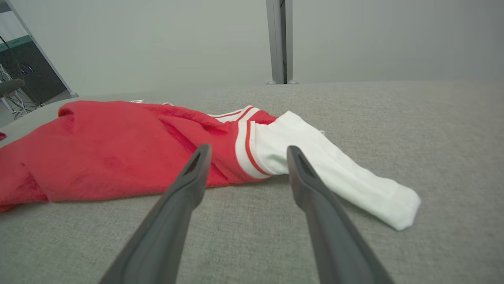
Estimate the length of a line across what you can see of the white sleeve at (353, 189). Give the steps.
Actual span ≈ 13.5 cm
Opposite edges: (255, 126), (409, 226)
Span in the image = √((409 - 255)² + (226 - 126)²) = 184 px
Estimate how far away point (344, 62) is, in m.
0.541
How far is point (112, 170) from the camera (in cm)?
17.0
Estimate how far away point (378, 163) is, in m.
0.161
